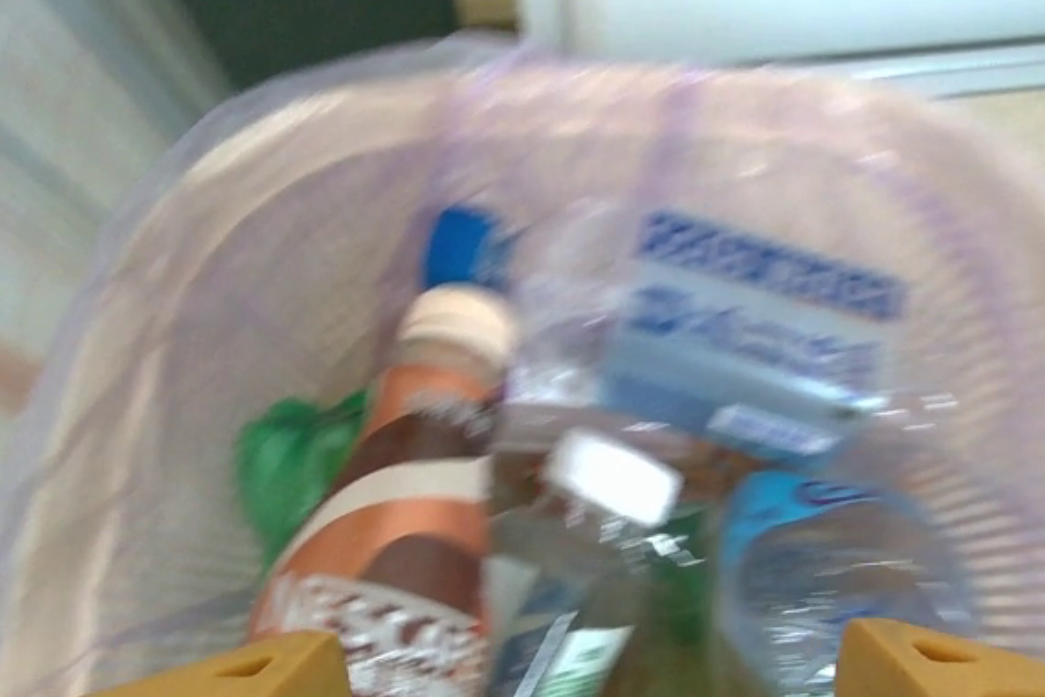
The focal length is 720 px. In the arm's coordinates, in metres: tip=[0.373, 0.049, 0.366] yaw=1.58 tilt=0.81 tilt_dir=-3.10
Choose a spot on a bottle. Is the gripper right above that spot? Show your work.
Bottle: pixel (380, 571)
Spot straight below the gripper: (598, 655)
Offset right in the picture ≈ -0.050 m
Offset up in the picture ≈ 0.017 m
Picture right, in the arm's axes = (cos(yaw), sin(yaw)) = (cos(1.58), sin(1.58)) = (-0.009, 1.000)
Picture up, in the arm's axes = (-sin(yaw), cos(yaw)) = (-1.000, -0.009)
Move = offset right × picture right + offset up × picture up = -0.050 × (-0.009, 1.000) + 0.017 × (-1.000, -0.009) = (-0.017, -0.050) m
Target = tip + move = (0.373, 0.049) + (-0.017, -0.050) = (0.356, -0.001) m
Distance to move = √((-0.017)² + (-0.050)²) = 0.053 m
Lined up (within 0.02 m)? 0.053 ≥ 0.02, so no
